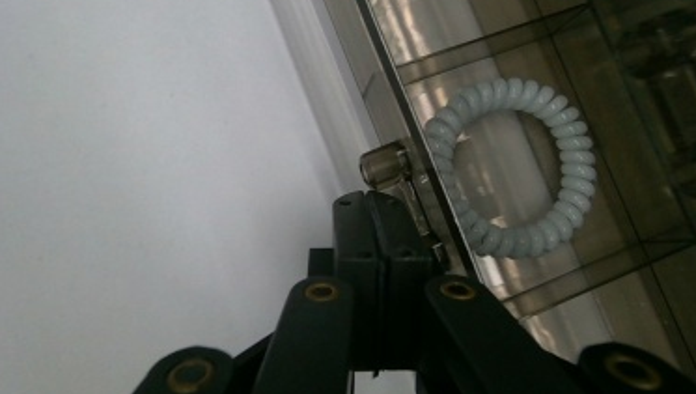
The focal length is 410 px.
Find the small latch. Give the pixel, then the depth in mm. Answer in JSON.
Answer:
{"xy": [387, 167], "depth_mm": 93}

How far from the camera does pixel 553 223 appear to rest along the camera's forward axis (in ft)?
0.35

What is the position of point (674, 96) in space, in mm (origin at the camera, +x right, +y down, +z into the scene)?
(63, -19, 80)

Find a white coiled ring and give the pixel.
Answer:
(510, 168)

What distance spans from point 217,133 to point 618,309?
0.13 metres

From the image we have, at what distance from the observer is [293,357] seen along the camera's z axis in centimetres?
5.4

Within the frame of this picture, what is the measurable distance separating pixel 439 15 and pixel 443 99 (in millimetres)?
36

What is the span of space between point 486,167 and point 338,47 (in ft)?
0.18

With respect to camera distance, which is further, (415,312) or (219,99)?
(219,99)

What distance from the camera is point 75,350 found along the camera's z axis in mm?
106

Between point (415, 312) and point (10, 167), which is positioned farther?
point (10, 167)

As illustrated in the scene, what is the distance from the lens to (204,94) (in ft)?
0.39

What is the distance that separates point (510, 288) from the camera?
0.11 meters

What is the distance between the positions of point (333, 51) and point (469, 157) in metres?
0.05

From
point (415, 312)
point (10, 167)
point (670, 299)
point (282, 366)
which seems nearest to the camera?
point (282, 366)

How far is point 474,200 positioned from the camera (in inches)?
4.37

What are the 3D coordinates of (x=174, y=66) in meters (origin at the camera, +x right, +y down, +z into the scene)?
(-0.052, -0.039, 0.118)

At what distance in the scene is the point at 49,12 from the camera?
11.4 centimetres

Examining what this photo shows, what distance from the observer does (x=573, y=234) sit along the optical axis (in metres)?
0.11
